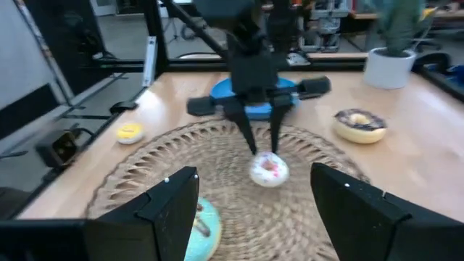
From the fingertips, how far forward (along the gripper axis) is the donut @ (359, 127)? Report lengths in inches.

10.4 inches forward.

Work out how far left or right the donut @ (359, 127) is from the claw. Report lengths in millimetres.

My estimate is 191 millimetres to the right.

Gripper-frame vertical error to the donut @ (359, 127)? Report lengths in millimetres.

You'd move 67 millimetres down.

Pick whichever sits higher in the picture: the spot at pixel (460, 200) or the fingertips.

In the picture, the fingertips appear higher than the spot at pixel (460, 200).

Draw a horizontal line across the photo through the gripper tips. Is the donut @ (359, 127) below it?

No.

